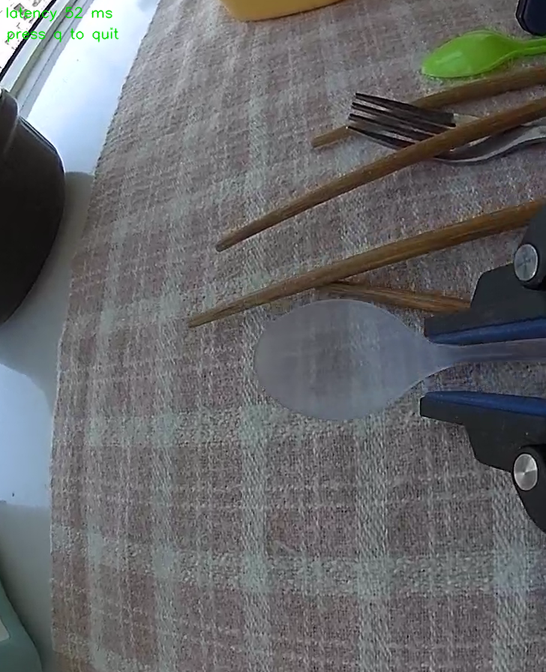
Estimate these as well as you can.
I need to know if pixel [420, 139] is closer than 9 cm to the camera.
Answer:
No.
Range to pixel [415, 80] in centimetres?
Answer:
16.4
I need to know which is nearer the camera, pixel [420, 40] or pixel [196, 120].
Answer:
pixel [420, 40]
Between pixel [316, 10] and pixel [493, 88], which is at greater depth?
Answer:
pixel [316, 10]
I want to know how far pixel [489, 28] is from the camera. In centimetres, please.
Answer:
15.7
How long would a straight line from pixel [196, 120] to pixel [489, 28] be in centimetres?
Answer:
15.0
